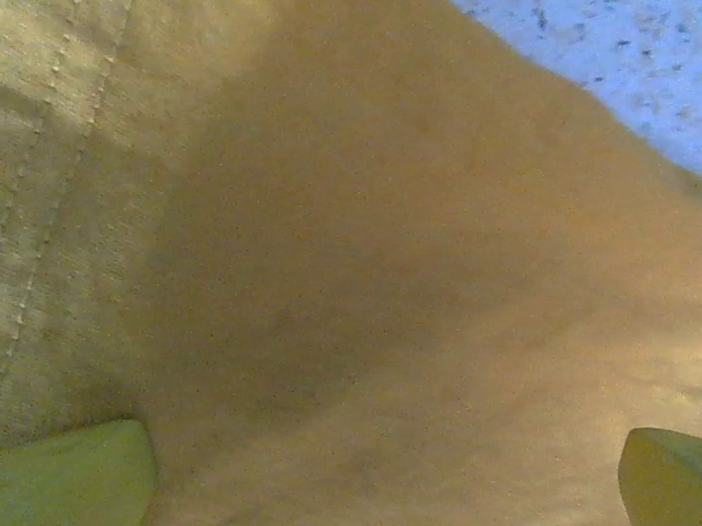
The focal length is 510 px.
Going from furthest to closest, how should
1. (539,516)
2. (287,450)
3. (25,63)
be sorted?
1. (539,516)
2. (287,450)
3. (25,63)

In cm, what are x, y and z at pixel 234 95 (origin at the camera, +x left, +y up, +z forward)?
(2.1, 3.0, 9.2)

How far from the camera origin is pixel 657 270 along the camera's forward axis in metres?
0.134

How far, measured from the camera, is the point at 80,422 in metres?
0.091

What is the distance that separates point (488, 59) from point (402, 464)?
9.1 cm

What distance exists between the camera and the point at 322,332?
0.104 metres

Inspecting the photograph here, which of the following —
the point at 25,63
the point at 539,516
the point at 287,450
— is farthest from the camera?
the point at 539,516

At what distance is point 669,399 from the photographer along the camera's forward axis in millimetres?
142

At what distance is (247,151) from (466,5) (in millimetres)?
55

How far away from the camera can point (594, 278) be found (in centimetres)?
12.6

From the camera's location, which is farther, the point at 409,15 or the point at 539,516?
the point at 539,516

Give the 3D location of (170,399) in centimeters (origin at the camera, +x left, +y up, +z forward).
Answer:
(3.3, -2.5, 9.5)

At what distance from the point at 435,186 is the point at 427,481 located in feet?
0.222

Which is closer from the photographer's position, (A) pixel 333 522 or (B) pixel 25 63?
(B) pixel 25 63

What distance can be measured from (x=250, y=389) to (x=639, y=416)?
10.9 cm

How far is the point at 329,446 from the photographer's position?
0.353ft

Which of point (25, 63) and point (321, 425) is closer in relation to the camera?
point (25, 63)

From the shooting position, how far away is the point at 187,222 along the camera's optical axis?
92mm

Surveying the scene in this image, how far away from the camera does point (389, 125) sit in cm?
10.3

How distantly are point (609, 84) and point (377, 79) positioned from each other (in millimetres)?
61

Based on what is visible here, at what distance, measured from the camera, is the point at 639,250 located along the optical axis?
0.130 metres

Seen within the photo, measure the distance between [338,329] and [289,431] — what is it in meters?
0.023

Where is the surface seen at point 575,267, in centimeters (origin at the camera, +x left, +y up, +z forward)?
(-5.5, -0.1, 12.4)
